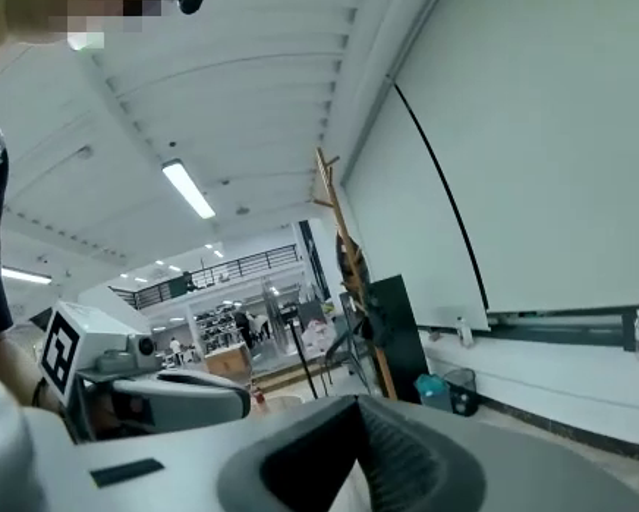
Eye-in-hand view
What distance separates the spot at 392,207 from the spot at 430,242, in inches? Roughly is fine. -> Around 24 inches.
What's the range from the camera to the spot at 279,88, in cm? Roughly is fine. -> Around 180 centimeters.
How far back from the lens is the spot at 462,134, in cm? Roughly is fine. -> Around 108 centimeters.
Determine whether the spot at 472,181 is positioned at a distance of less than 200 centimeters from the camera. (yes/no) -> Yes.
